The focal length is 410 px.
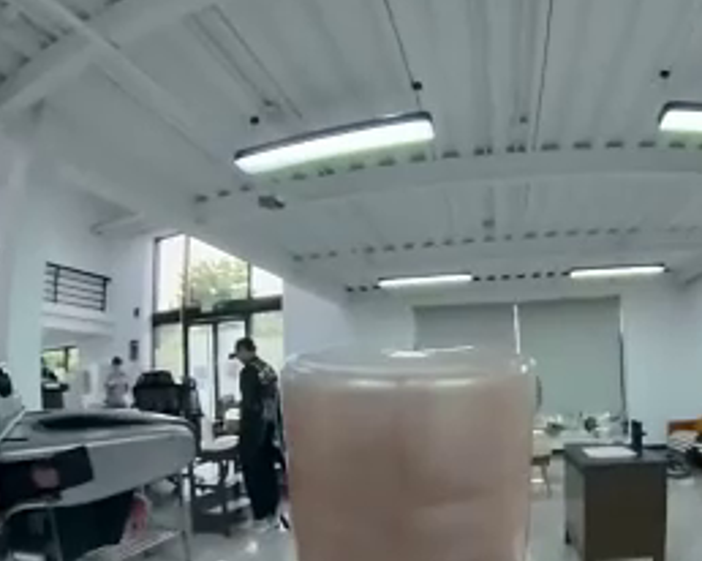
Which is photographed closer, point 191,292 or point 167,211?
point 167,211

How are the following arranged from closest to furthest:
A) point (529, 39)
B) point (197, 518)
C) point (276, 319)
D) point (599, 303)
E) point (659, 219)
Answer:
point (529, 39)
point (197, 518)
point (659, 219)
point (599, 303)
point (276, 319)

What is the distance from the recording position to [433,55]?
6.753 feet

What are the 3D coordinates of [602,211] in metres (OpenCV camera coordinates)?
(2.418, -0.783, 3.634)

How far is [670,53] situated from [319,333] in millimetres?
5237

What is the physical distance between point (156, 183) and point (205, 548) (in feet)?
9.00

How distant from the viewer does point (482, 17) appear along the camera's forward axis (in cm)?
178.7

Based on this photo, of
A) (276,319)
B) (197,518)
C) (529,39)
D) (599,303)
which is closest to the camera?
(529,39)

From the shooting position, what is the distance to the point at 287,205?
336.0 centimetres

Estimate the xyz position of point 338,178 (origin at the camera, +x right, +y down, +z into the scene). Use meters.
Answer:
(-0.101, -0.777, 3.218)

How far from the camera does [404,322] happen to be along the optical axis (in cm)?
558.7

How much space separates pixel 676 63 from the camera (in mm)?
1763

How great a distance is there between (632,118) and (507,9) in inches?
48.44

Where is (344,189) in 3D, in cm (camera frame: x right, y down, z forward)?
(-5.8, -68.7, 318.2)

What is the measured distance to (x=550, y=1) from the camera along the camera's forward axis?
1.62 m

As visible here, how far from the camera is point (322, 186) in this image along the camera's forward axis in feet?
10.67

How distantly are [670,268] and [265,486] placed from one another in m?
5.41

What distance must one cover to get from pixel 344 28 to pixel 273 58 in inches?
15.93

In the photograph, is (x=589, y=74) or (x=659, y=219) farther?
(x=659, y=219)

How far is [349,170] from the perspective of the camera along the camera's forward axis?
3.20 metres

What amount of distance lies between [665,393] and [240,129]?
569.9 centimetres

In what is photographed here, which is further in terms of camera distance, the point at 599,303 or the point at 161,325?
the point at 161,325

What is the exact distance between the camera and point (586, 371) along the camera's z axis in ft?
15.86
